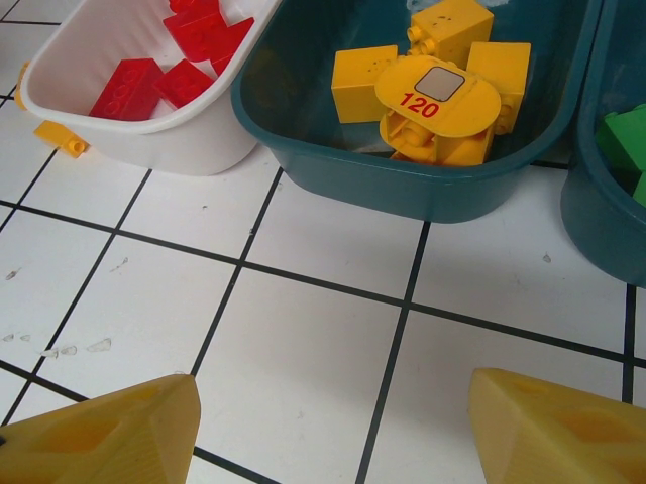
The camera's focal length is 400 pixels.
### I'd like the distance from the camera to the spot at pixel (218, 260).
A) 387 mm
B) 242 mm
B

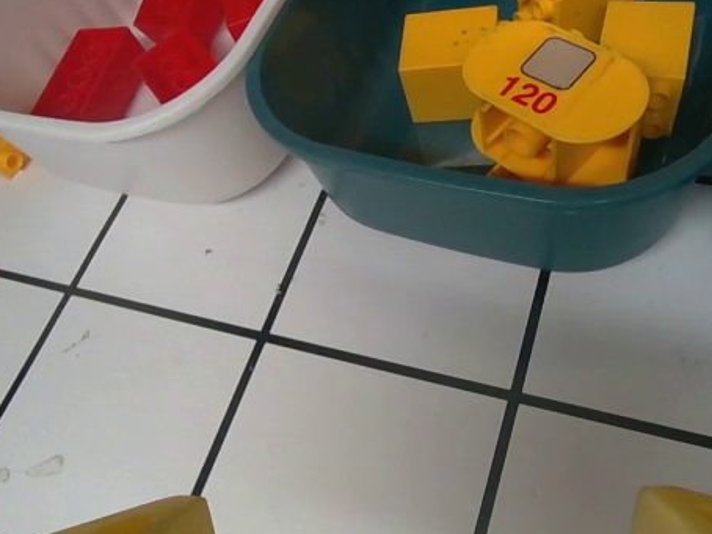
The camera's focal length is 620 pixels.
### I'd like the distance from the camera to the spot at pixel (438, 512).
A) 96 mm
B) 194 mm
B

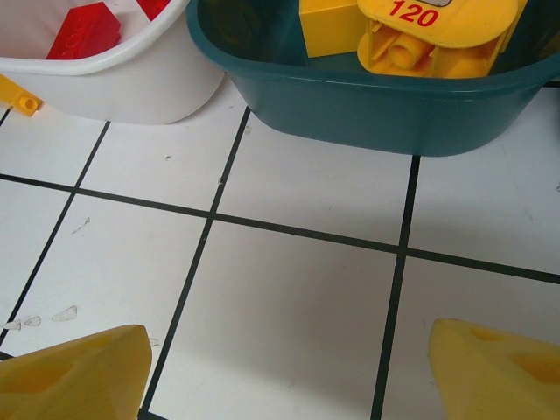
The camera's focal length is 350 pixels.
### I'd like the distance from the camera to the spot at pixel (194, 140).
A) 211 mm
B) 119 mm
A

